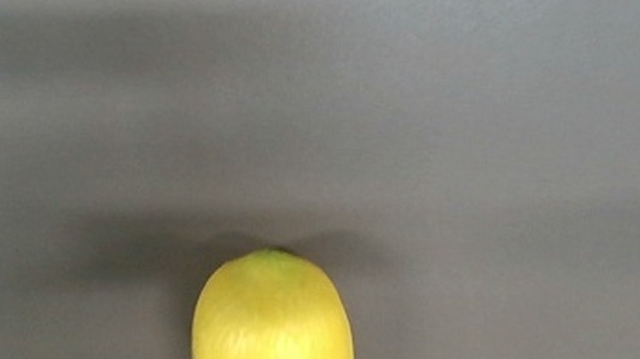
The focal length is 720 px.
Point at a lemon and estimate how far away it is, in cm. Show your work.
Location: (272, 352)
Endpoints: (190, 351), (355, 351)
Size in pixels = 355 - 190 = 165 px
Real size ≈ 6.6 cm
Depth = focal length × real size / size in pixels = 720 × 6.6 / 165 = 28.8 cm
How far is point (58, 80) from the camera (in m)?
0.32
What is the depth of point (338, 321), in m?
0.29
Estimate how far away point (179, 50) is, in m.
0.31
